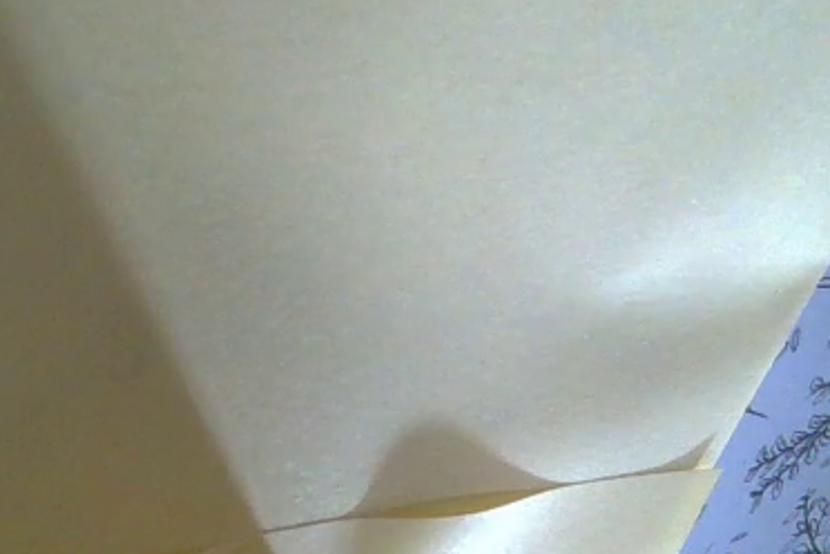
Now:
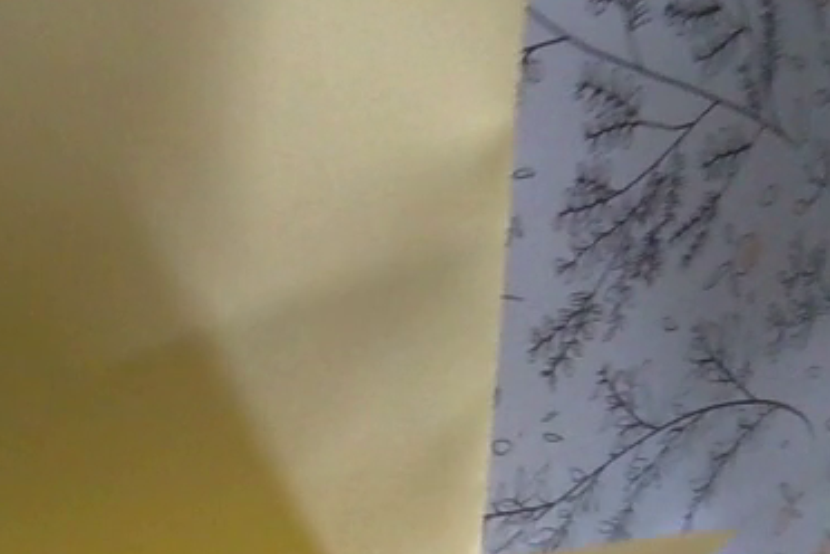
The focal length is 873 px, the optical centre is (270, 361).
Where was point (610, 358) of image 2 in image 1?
[818, 484]
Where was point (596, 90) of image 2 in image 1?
out of view
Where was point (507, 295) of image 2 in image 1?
[753, 411]
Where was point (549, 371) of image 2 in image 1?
[758, 492]
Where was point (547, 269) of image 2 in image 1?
[803, 387]
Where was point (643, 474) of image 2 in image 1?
out of view
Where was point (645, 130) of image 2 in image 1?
out of view
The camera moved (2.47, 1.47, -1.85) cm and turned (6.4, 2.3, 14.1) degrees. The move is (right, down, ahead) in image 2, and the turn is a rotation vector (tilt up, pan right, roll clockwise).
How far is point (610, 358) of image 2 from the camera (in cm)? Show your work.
Same point in image 1: (818, 484)
Lens distortion: small
Without the rotation = (818, 484) rotated by (-6.4, -2.3, -14.1) degrees = (802, 447)
Disparity in x = 802 - 610 = 192 px
Pixels from centre = 802 - 270 = 532 px
Depth = (focal length * move right - pixels from centre * move ahead) / disparity = (873 * 2.47 - 532 * (-1.85)) / 192 = (2156.31 - (-984.2)) / 192 = 3140.51 / 192 = 16.4 cm
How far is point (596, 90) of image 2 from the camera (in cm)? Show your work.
Same point in image 1: out of view, so can't triangulate
Depth ~ 13.8 cm
